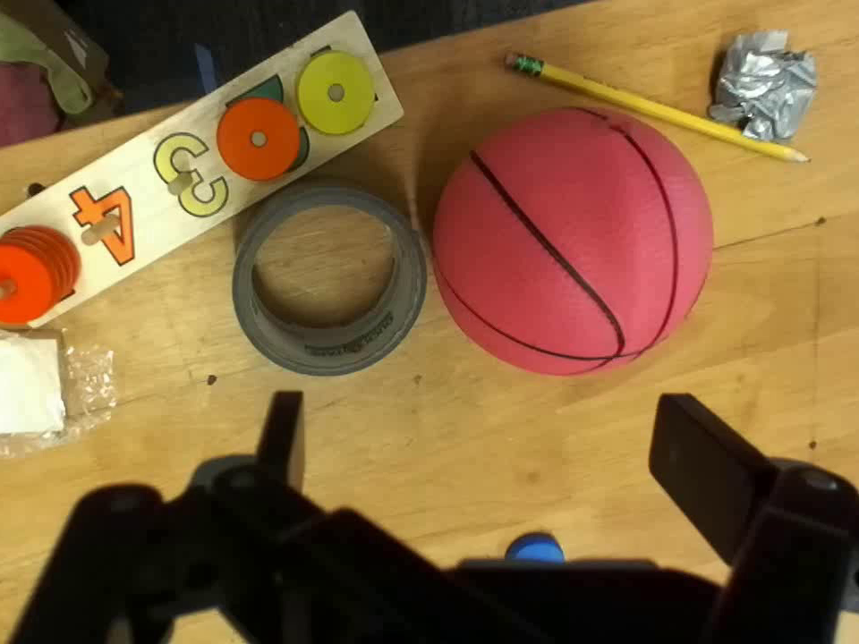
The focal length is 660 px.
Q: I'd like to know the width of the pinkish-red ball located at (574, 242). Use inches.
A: 4.4
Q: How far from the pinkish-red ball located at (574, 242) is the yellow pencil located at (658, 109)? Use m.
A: 0.143
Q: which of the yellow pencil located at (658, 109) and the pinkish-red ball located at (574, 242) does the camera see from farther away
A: yellow pencil
